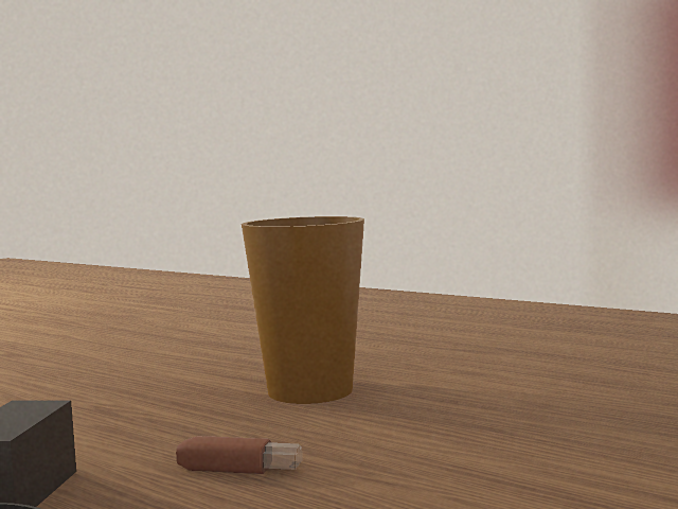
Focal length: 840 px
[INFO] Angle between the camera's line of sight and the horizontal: 7 deg
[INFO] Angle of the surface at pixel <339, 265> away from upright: 6 deg
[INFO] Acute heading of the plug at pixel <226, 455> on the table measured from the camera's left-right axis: 13 deg
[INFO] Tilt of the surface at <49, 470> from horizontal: 90 deg
